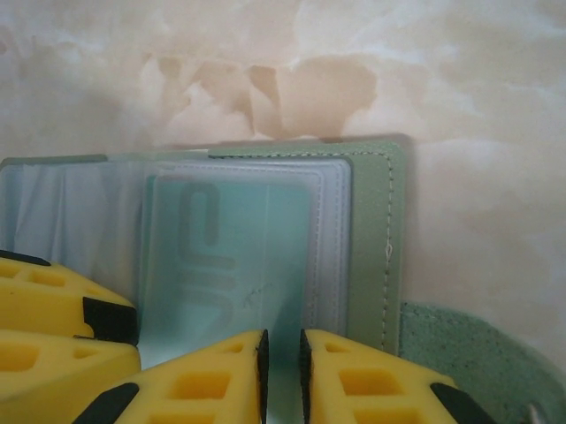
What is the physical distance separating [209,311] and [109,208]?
0.176 feet

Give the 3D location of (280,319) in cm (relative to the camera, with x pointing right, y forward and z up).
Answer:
(-0.1, 9.4, -2.8)

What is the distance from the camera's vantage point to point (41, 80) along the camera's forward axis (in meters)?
0.143

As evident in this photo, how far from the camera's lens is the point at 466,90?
86mm

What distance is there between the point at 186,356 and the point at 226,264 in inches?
1.23

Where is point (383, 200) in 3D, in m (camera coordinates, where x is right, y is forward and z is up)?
(0.026, 0.090, 0.004)

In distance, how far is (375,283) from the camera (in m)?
0.089

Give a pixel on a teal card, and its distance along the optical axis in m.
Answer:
(230,265), 0.100 m

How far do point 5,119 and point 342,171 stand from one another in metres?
0.152

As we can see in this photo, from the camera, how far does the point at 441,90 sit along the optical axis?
8.9cm

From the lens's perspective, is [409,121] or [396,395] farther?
[409,121]

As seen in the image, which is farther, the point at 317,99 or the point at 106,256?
the point at 106,256

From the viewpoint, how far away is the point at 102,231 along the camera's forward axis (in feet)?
0.402

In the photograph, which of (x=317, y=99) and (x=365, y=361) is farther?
(x=317, y=99)

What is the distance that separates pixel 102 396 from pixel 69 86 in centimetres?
12.5

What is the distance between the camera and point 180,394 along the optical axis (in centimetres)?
6.9

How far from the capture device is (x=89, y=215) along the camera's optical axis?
0.412ft

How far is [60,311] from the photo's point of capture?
100mm
